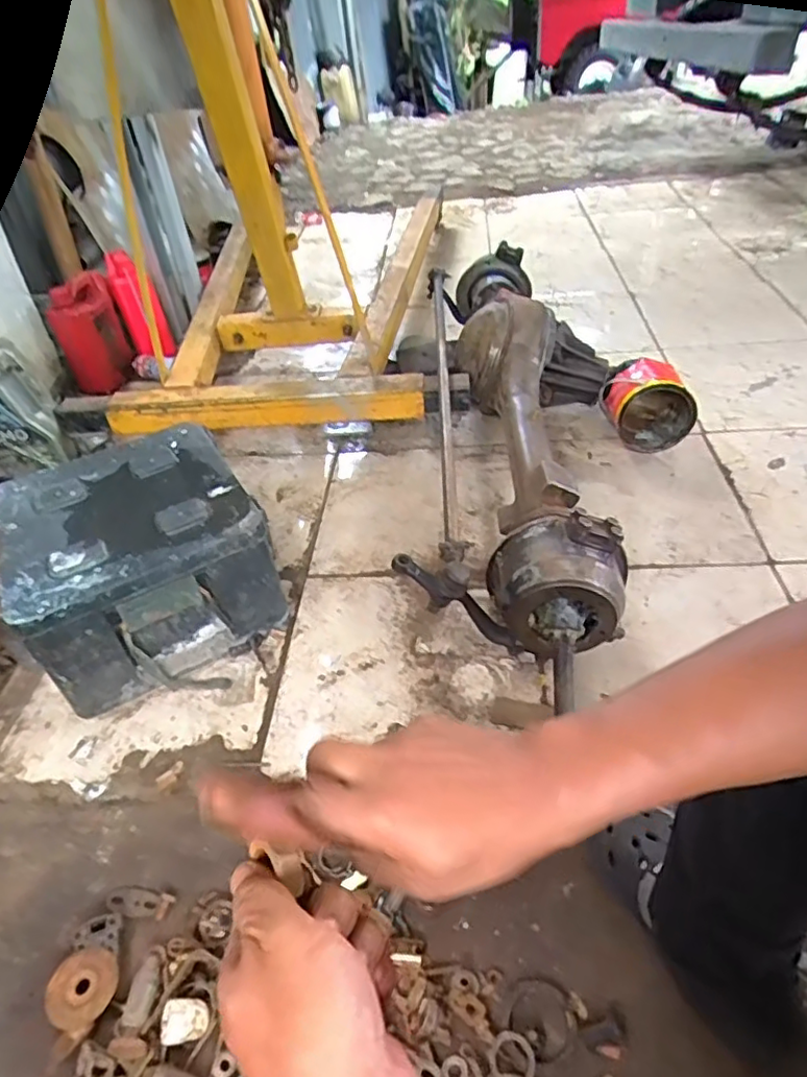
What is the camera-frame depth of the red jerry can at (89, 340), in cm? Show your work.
Edge pixels: (68, 280), (112, 393)
True size parallel to the image plane ≈ 30.1 cm
Size in pixels = √((112 − 68)² + (393 − 280)²) = 121 px
Focal length ≈ 630 px
Distance from the camera = focal length × true size ÷ size in pixels = 630 × 30.1 ÷ 121 = 156.7 cm
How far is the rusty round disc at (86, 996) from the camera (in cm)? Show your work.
Edge pixels: (110, 950), (56, 1029)
True size parallel to the image plane ≈ 10.3 cm
Size in pixels = √((110 − 56)² + (1029 − 950)²) = 96 px
Distance from the camera = focal length × true size ÷ size in pixels = 630 × 10.3 ÷ 96 = 67.6 cm
